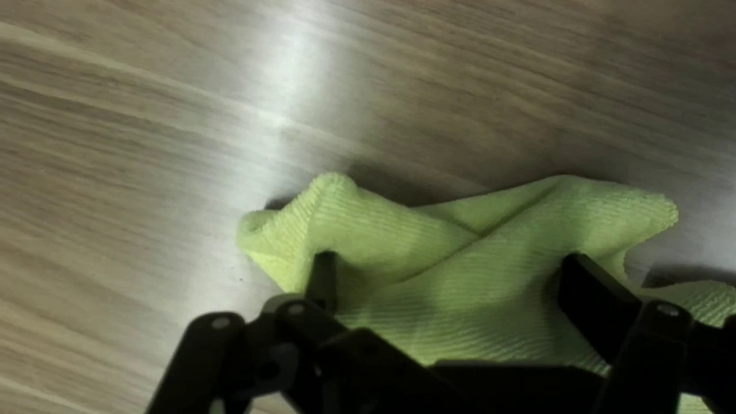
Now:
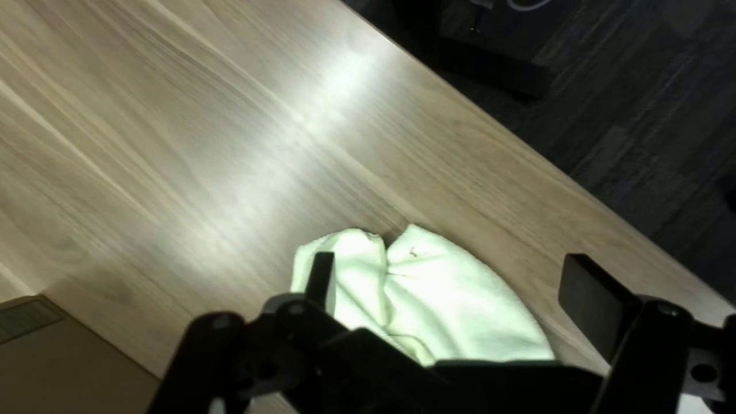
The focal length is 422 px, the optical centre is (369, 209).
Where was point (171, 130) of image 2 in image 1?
[108, 263]
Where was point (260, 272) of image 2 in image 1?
out of view
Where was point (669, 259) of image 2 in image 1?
out of view
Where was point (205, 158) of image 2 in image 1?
[197, 294]
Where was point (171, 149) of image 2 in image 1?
[123, 297]
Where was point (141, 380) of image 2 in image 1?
out of view
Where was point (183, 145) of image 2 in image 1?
[143, 282]
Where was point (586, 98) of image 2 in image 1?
out of view
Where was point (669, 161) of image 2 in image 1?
out of view
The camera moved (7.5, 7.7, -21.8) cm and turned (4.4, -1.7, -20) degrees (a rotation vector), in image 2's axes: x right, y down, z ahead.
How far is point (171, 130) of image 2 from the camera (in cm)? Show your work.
Same point in image 1: (108, 263)
Lens distortion: small
With the camera's turn undone = (108, 263) rotated by (-4.4, 1.7, 20) degrees = (116, 205)
Shift in y = 205 - 130 = 75 px
Pixels from centre = 205 - 209 = -4 px
Depth = (focal length × move down - pixels from centre × move ahead) / shift = (422 × 7.7 - (-4) × (-21.8)) / 75 = (3249.4 - 87.2) / 75 = 3162.2 / 75 = 42.2 cm
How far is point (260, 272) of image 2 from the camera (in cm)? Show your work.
Same point in image 1: out of view, so can't triangulate
Depth ≈ 42.7 cm
